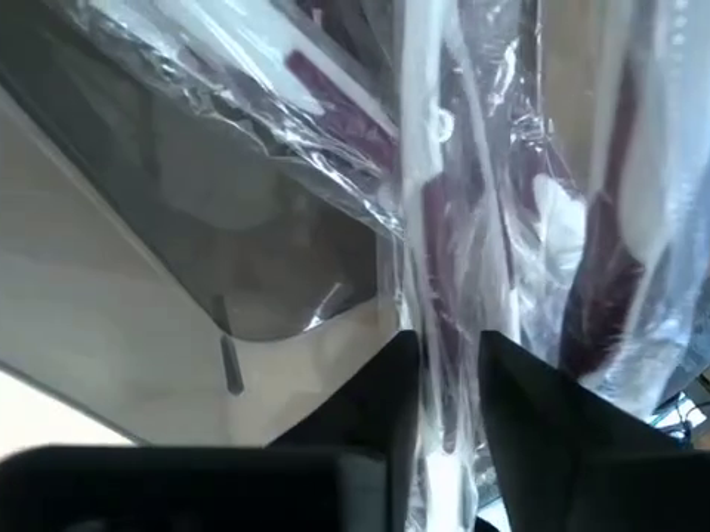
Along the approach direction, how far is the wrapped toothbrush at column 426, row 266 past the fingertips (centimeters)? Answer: Close to 0.6 centimeters.
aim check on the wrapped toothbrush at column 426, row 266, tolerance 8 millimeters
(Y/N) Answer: N
